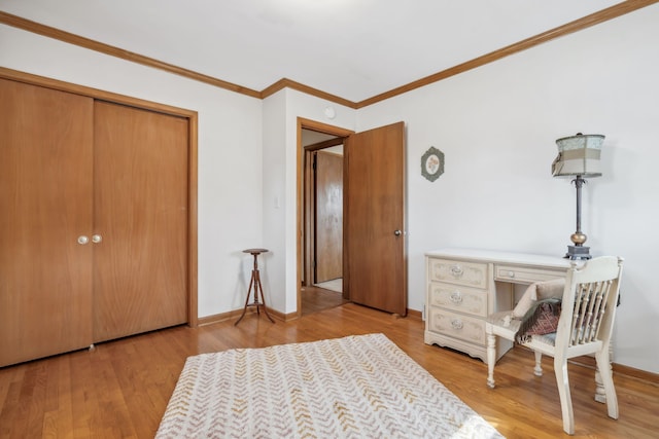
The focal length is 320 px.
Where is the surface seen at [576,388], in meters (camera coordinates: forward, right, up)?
(2.01, 1.57, -1.08)

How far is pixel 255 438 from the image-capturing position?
1.53 m

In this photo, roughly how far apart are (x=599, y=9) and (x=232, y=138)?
10.4ft

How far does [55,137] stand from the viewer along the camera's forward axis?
94.0 inches

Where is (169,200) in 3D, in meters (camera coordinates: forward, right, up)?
(3.01, -1.53, 0.18)

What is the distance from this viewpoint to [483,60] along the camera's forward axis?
9.18ft

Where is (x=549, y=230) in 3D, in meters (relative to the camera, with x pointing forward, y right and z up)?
(2.46, 1.71, -0.09)

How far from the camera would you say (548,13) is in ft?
7.26

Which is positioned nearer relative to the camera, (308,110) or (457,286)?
(457,286)

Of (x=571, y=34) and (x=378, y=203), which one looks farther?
(x=378, y=203)

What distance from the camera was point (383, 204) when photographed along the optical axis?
11.5 feet

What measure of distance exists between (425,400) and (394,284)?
5.35ft

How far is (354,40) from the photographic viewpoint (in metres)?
2.54

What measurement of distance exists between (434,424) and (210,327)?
7.38 ft

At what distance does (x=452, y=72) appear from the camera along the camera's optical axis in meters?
3.02

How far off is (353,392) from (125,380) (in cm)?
151

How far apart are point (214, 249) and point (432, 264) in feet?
6.99

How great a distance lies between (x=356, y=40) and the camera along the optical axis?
8.35ft

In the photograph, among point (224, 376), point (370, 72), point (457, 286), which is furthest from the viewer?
point (370, 72)

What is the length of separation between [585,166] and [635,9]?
1113 millimetres

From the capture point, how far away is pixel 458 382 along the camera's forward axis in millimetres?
2062

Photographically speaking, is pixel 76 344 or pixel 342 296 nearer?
pixel 76 344

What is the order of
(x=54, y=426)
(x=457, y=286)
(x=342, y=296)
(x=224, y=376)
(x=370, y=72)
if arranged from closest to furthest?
(x=54, y=426) < (x=224, y=376) < (x=457, y=286) < (x=370, y=72) < (x=342, y=296)
